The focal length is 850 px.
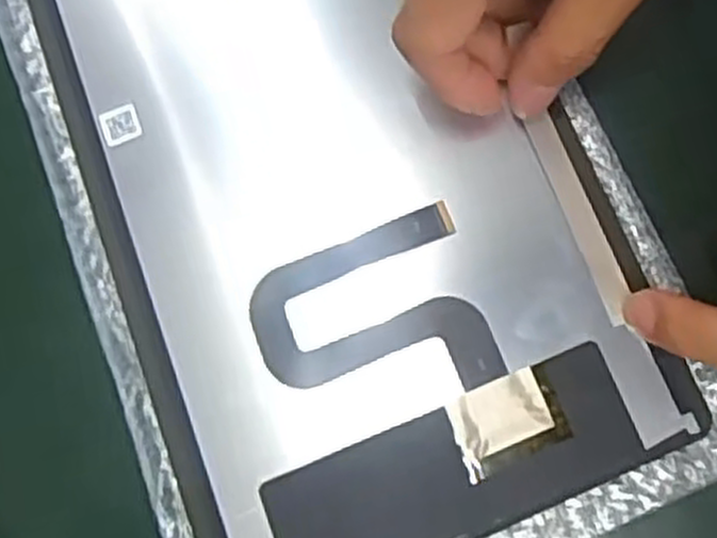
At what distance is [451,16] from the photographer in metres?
0.236

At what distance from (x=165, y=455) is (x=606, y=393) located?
143 mm

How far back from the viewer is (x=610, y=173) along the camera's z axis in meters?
0.286

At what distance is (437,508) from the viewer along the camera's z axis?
277mm

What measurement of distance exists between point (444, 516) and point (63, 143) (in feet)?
0.594

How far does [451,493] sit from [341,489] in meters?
0.034

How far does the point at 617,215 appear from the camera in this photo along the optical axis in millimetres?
285

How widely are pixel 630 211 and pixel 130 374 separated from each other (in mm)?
176

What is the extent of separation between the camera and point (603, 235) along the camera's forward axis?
11.16 inches

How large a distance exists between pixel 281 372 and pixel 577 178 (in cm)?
11.9

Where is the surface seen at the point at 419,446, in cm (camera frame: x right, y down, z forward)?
(2.1, 5.5, 27.8)

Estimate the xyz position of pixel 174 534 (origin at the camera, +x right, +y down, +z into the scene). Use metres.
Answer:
(-0.056, 0.081, 0.290)

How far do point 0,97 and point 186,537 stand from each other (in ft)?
0.547

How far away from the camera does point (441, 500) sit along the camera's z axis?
0.908ft

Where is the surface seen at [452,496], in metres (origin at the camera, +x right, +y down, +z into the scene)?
(0.031, 0.070, 0.277)

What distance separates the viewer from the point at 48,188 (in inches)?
12.34

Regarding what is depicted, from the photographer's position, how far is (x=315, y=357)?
0.286 m

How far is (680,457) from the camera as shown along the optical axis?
0.896ft
